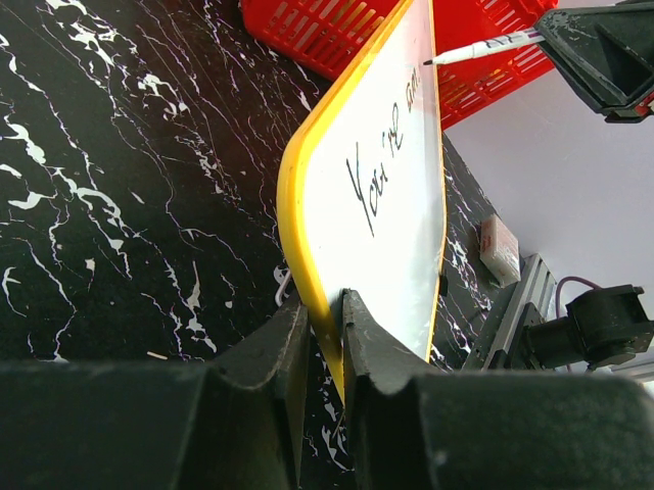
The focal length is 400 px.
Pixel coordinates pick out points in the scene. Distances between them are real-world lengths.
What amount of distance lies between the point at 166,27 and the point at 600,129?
695 millimetres

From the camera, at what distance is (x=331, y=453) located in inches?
10.81

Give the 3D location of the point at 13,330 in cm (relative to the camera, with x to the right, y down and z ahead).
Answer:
(-15.3, 4.0, 19.2)

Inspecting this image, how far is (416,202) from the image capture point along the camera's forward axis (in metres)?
0.289

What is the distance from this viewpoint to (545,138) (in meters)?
0.728

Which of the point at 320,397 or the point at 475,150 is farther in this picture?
the point at 475,150

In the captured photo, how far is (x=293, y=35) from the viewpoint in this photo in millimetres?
454

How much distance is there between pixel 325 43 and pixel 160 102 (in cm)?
23.7

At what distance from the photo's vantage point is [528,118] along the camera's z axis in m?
0.732

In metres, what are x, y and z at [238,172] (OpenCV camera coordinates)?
(-0.077, -0.066, 0.342)

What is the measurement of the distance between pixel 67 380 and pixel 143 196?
0.866ft

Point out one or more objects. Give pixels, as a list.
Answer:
- marker (480, 47)

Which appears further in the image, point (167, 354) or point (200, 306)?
point (200, 306)

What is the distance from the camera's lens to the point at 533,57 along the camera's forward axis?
21.07 inches

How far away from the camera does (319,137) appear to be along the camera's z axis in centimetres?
12.3

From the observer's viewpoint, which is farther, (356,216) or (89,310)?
(89,310)

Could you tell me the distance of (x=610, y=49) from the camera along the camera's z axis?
0.873 feet

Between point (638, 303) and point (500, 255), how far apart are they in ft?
0.586
